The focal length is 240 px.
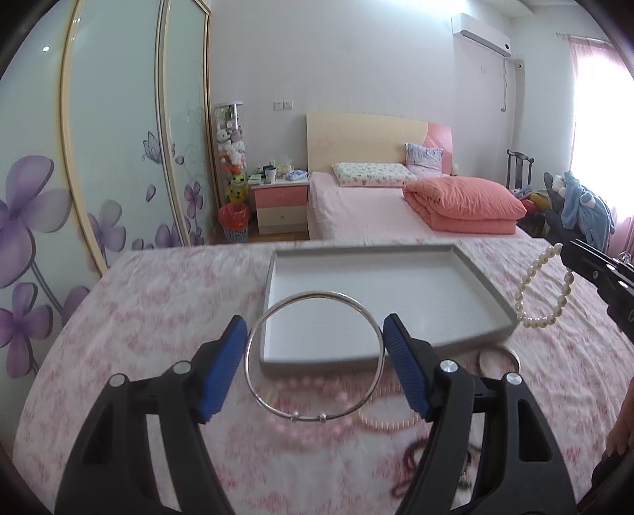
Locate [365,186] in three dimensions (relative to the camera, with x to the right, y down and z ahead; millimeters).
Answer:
(375, -553, 1782)

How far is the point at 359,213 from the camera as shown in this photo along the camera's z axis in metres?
1.367

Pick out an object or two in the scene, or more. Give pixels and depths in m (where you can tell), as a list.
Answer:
- pink floral cloth [159, 300]: 0.324 m
- pink bead bracelet [317, 384]
- grey tray [487, 277]
- bed [375, 210]: 1.415 m
- thin silver bangle [312, 297]
- metal bangle [499, 357]

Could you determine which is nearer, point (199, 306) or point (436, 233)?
point (199, 306)

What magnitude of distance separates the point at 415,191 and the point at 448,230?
15.09 inches

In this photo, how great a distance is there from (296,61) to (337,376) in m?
2.336

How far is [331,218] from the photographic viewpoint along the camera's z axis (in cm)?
132.2

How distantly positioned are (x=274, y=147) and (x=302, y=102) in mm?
499

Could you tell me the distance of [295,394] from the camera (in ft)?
0.701

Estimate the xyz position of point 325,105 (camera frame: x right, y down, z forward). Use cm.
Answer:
(8.2, -137.6, 187.4)

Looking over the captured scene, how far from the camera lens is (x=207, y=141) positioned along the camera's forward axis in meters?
1.833

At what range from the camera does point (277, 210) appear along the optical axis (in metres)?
1.993

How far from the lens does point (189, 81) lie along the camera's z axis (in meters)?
1.294

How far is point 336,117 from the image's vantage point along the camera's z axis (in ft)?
6.216

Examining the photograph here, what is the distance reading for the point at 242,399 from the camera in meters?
0.205

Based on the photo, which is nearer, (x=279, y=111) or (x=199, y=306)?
(x=199, y=306)

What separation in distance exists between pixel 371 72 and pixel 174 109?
170.7 centimetres

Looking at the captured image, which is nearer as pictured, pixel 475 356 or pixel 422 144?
pixel 475 356
